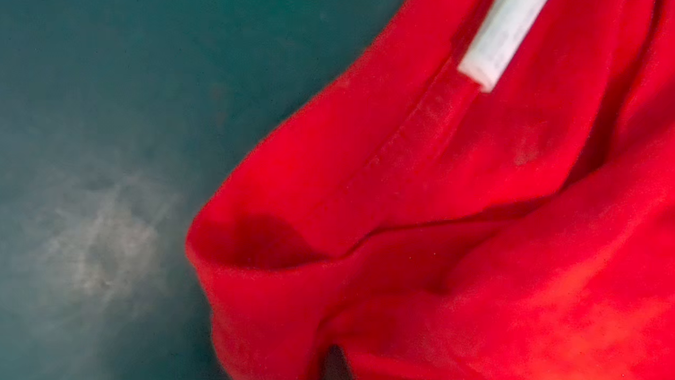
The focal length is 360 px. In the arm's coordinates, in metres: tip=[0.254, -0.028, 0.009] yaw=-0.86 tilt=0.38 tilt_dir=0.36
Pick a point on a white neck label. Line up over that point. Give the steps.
White neck label: pixel (506, 25)
Where the gripper would land: (295, 347)
Offset right in the picture ≈ 0.047 m
Offset up in the picture ≈ 0.076 m
Picture right, in the arm's axes = (cos(yaw), sin(yaw)) = (cos(-0.86), sin(-0.86)) = (0.652, -0.758)
Picture up, in the arm's axes = (-sin(yaw), cos(yaw)) = (0.758, 0.652)
Move = offset right × picture right + offset up × picture up = 0.047 × (0.652, -0.758) + 0.076 × (0.758, 0.652) = (0.088, 0.014) m
New position = tip + move = (0.254, -0.028) + (0.088, 0.014) = (0.342, -0.014) m
Length of the move = √(0.088² + 0.014²) = 0.089 m
Lined up already (within 0.02 m)? 0.089 ≥ 0.02, so no
